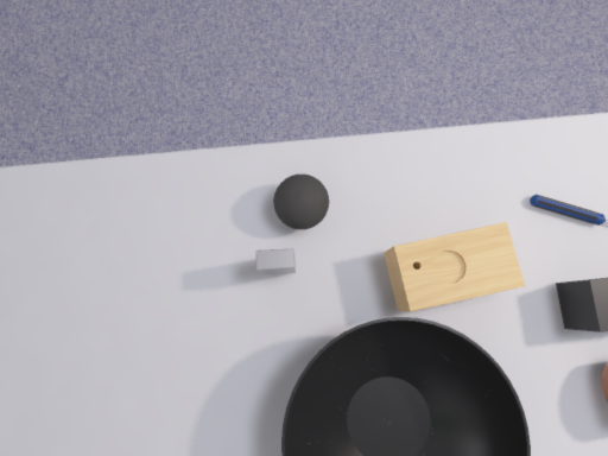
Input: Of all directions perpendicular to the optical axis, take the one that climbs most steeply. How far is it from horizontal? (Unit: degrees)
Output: 10
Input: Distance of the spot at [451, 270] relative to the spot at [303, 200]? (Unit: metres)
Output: 0.155
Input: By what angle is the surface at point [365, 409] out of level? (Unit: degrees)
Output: 0
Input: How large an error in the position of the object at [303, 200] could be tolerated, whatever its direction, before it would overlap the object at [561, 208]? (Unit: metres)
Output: 0.216
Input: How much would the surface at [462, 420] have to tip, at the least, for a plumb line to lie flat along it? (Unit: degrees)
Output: 51
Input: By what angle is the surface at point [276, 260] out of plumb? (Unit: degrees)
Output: 90
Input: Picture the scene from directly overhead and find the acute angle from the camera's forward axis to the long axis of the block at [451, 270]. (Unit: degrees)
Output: 77
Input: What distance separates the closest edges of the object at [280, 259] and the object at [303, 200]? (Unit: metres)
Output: 0.025
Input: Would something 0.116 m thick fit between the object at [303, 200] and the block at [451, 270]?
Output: No
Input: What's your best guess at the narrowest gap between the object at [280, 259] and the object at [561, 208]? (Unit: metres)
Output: 0.257
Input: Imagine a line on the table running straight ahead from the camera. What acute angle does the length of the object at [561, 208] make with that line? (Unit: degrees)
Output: 73
